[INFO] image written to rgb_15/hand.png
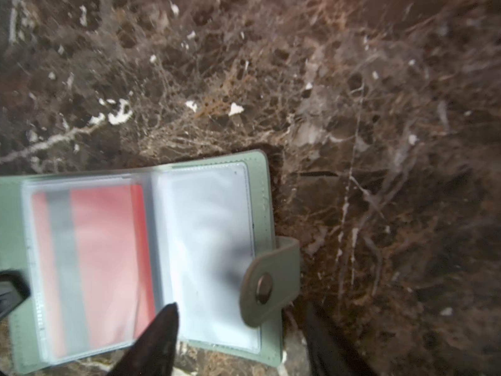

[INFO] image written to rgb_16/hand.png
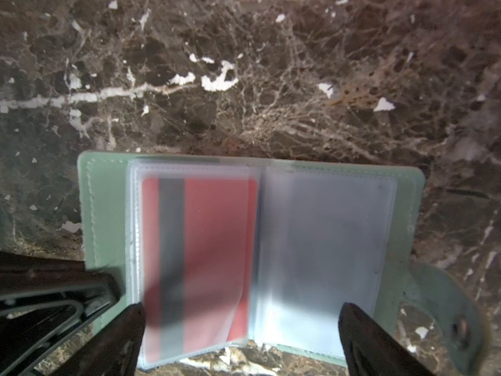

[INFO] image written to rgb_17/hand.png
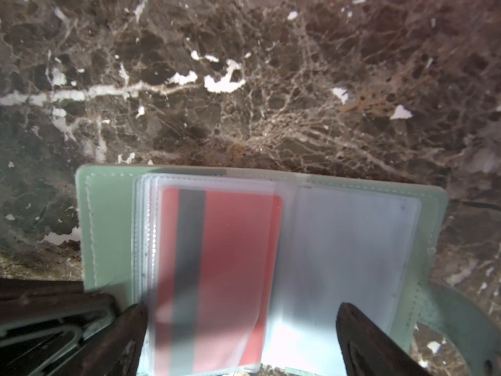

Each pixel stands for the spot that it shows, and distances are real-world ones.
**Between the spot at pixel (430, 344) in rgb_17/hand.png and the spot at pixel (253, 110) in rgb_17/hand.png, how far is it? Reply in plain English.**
As the crow flies, the spot at pixel (253, 110) in rgb_17/hand.png to the spot at pixel (430, 344) in rgb_17/hand.png is 14.5 centimetres.

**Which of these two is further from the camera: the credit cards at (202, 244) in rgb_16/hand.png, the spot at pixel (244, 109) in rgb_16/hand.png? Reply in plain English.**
Of the credit cards at (202, 244) in rgb_16/hand.png and the spot at pixel (244, 109) in rgb_16/hand.png, the one sitting further away is the spot at pixel (244, 109) in rgb_16/hand.png.

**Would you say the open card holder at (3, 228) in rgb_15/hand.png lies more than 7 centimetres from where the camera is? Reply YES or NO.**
YES.

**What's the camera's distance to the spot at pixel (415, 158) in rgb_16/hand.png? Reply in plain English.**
The z-distance from the camera to the spot at pixel (415, 158) in rgb_16/hand.png is 10.7 centimetres.

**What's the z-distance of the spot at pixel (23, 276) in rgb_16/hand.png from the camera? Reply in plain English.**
The camera sees the spot at pixel (23, 276) in rgb_16/hand.png at a depth of 7.6 centimetres.

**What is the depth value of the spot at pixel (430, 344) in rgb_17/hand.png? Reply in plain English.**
The spot at pixel (430, 344) in rgb_17/hand.png is at a depth of 11.1 centimetres.

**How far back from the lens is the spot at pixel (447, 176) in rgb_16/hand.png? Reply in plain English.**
Relative to the camera, the spot at pixel (447, 176) in rgb_16/hand.png sits at a depth of 10.5 centimetres.

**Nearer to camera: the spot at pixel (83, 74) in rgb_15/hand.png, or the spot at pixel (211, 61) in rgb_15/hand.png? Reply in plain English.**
Measured from the camera, the closer of the spot at pixel (83, 74) in rgb_15/hand.png and the spot at pixel (211, 61) in rgb_15/hand.png is the spot at pixel (211, 61) in rgb_15/hand.png.

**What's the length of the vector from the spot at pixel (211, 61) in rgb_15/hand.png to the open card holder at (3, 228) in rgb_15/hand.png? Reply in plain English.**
In the real scene, the spot at pixel (211, 61) in rgb_15/hand.png and the open card holder at (3, 228) in rgb_15/hand.png are separated by 14.0 centimetres, point to point.

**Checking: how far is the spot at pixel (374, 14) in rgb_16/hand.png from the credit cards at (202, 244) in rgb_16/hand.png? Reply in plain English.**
Taking depth into account, the spot at pixel (374, 14) in rgb_16/hand.png and the credit cards at (202, 244) in rgb_16/hand.png are 12.9 centimetres apart.

